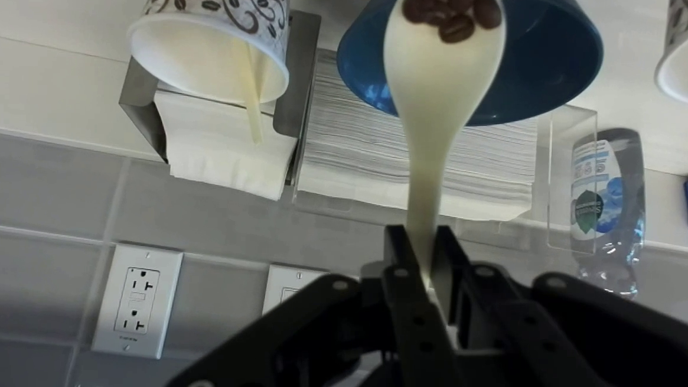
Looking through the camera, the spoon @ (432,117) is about 161mm away.
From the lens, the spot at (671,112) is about 450mm away.
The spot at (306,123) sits 397mm from the camera.
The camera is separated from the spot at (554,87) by 325mm.
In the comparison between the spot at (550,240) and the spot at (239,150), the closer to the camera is the spot at (239,150).
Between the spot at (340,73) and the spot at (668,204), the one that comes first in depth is the spot at (340,73).
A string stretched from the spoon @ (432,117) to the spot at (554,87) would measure 212mm.
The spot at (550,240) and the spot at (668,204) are 192mm apart.
